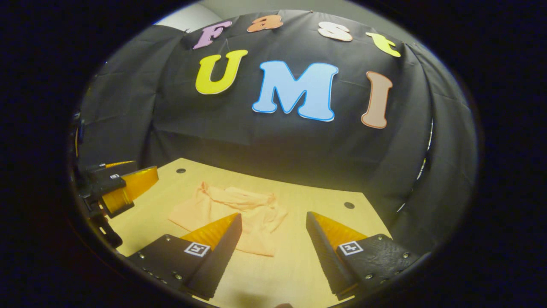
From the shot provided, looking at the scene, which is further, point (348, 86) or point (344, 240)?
point (348, 86)

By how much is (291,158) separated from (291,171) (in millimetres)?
74

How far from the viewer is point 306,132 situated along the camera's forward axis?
1.796 feet

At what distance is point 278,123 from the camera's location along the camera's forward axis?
557mm

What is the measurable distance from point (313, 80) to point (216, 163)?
0.65 metres

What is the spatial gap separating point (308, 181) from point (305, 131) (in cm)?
26.7

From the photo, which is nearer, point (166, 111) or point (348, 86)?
point (348, 86)

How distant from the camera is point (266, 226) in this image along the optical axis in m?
0.34

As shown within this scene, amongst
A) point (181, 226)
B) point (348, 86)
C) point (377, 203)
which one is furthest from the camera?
point (377, 203)

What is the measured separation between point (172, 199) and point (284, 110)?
1.933 ft

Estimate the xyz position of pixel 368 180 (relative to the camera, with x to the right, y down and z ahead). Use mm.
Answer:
(492, 133, 581)

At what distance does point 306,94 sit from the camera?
0.49 metres

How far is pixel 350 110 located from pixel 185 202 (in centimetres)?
74.5

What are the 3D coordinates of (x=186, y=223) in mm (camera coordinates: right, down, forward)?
(-250, 214, 291)

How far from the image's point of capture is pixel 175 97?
56.8 cm

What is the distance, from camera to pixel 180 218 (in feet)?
0.97

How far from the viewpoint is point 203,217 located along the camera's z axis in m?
0.34

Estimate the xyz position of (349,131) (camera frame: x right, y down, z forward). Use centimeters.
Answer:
(32.3, -12.7, 51.0)

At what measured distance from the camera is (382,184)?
53.4 centimetres

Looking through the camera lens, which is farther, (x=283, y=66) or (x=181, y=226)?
(x=283, y=66)

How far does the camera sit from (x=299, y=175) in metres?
0.63

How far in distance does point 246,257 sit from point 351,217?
0.40 m

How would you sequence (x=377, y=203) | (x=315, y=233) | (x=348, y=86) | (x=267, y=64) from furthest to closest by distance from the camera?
(x=377, y=203) > (x=267, y=64) > (x=348, y=86) > (x=315, y=233)
